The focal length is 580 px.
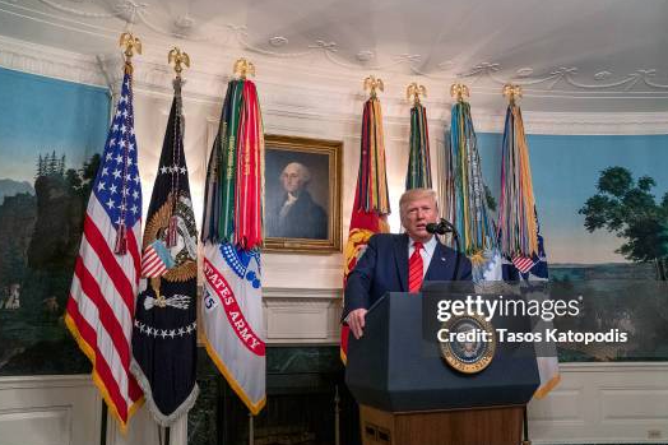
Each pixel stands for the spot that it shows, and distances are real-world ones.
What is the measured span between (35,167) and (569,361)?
469 centimetres

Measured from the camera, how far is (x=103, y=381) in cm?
351

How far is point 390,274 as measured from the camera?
2488 millimetres

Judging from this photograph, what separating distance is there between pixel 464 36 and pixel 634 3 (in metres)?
1.18

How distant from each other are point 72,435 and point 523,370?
3319mm

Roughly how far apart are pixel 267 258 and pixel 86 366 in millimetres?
1486

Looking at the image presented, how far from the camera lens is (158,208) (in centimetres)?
389

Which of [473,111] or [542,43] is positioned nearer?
[542,43]

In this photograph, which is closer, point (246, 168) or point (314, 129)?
point (246, 168)

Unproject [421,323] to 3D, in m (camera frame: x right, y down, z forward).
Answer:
(0.27, 0.31, 1.75)

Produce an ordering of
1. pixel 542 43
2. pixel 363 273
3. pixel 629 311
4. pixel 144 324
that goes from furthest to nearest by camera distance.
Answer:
pixel 629 311
pixel 542 43
pixel 144 324
pixel 363 273

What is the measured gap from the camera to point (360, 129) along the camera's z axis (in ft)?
16.6

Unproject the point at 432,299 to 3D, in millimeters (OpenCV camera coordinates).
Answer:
(307, 238, 1790)

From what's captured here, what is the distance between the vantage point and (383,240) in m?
2.57

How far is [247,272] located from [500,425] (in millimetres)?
2507

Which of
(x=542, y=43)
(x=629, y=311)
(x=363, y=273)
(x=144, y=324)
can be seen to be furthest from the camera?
(x=629, y=311)

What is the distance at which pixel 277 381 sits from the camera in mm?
4367

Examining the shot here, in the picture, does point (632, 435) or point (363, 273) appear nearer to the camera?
point (363, 273)

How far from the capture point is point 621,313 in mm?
5393

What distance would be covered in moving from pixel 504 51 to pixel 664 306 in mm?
2931

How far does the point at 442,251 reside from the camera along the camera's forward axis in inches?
99.5

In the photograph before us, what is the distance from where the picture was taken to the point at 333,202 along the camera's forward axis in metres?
4.84

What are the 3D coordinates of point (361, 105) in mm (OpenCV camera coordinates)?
(240, -1020, 5063)
